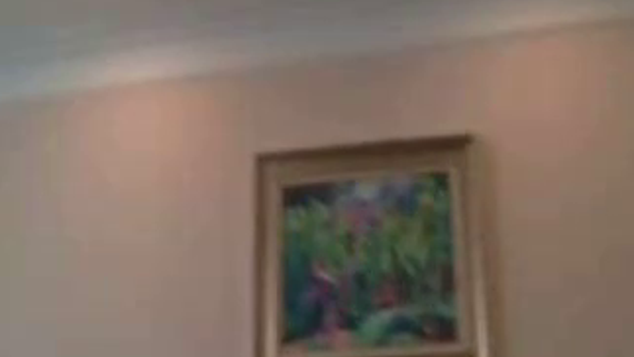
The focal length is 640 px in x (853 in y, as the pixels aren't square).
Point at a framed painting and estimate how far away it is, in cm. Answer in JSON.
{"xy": [371, 263], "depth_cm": 222.0}
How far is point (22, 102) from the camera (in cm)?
263.4
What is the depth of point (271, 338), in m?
2.215
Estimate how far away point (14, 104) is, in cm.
263.6
